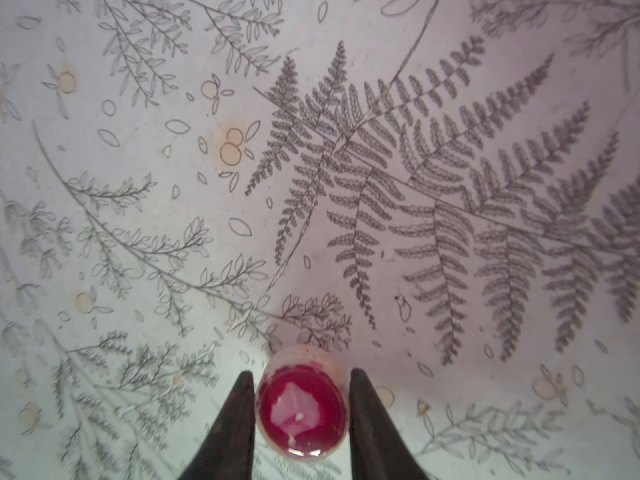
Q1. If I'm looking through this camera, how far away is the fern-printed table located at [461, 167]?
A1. 9.8cm

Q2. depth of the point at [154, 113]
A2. 9.8cm

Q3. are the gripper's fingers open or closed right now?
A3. open, at least partly

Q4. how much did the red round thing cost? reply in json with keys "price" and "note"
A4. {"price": null, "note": "can't tell the price from the photo"}

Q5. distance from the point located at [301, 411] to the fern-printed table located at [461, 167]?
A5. 9.1cm

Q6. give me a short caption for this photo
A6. round red object near gripper fingers on fern-print surface

